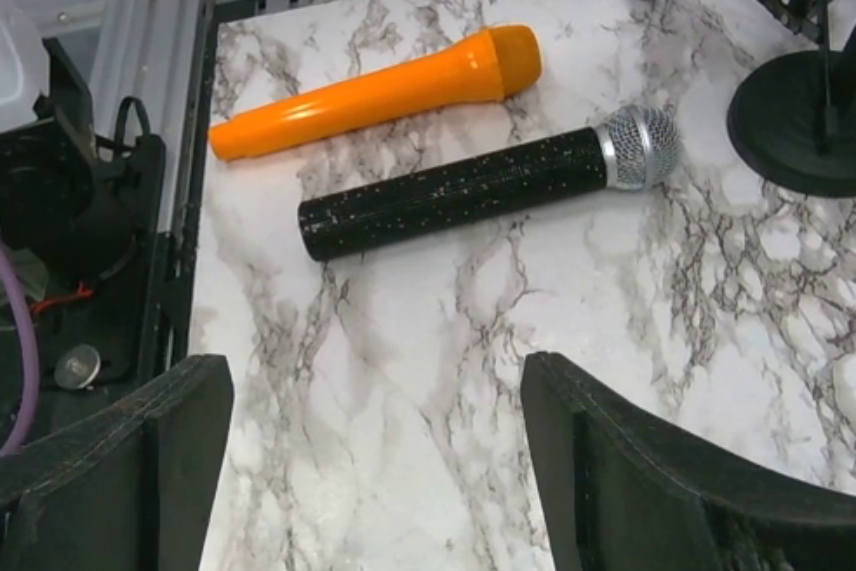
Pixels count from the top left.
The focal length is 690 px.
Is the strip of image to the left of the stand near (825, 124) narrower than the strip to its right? No
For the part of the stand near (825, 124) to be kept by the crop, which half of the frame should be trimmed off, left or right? Left
